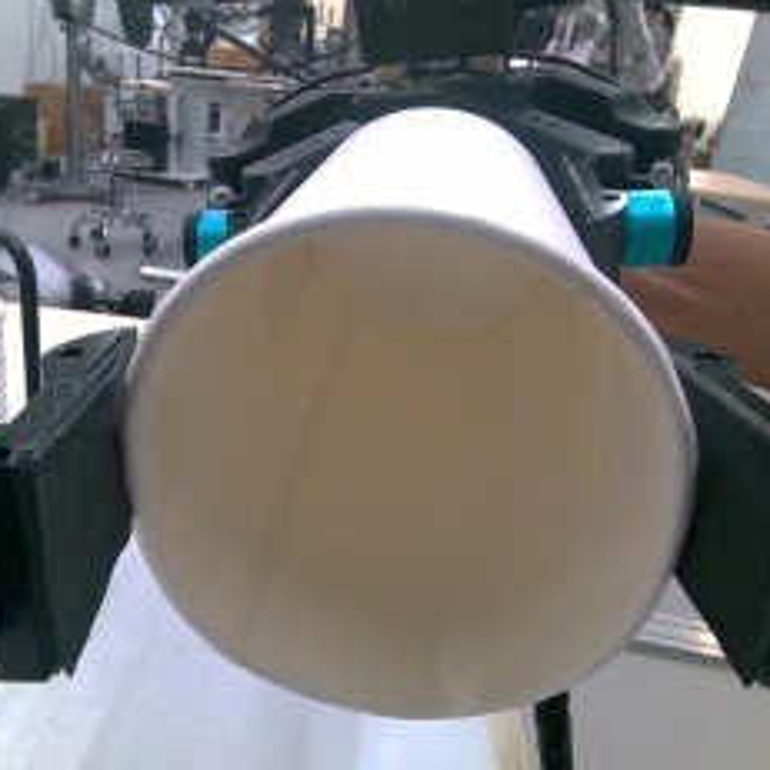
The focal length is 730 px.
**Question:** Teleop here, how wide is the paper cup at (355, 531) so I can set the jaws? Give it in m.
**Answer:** 0.067 meters

